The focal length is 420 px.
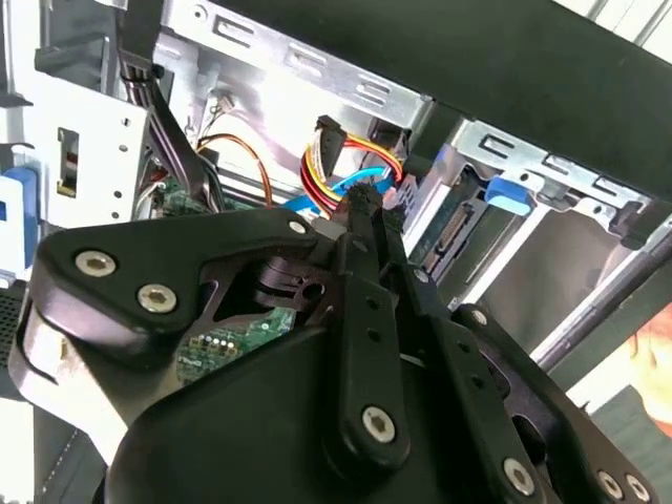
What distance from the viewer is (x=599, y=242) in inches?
8.09

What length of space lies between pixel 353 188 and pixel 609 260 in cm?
13.2

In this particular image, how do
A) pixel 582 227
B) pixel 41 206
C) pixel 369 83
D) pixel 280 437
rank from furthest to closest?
pixel 582 227, pixel 41 206, pixel 369 83, pixel 280 437

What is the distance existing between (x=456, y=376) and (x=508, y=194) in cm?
9.9

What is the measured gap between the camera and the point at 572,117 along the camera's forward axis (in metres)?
0.13

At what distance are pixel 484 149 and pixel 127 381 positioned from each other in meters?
0.12

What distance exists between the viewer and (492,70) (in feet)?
0.40

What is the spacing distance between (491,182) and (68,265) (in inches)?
5.65

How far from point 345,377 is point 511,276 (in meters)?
0.23

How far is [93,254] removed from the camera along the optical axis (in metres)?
0.07

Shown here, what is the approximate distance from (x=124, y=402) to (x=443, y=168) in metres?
0.16

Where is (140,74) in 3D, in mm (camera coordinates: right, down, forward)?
(-74, -67, 157)

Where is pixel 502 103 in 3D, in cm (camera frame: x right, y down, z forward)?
(5.2, -4.5, 12.8)

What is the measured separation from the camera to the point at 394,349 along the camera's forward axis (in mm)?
81

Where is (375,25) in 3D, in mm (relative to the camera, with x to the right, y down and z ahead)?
(12, -63, 117)

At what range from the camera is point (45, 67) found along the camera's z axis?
5.42 inches

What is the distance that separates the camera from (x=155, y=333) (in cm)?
6.5

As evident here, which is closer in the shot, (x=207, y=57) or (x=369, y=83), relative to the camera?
(x=369, y=83)

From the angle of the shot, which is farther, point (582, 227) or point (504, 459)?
point (582, 227)

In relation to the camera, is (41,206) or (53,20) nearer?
(53,20)

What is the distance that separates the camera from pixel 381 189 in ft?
0.75

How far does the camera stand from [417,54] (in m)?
0.12

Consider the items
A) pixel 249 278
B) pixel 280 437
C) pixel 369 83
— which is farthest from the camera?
pixel 369 83
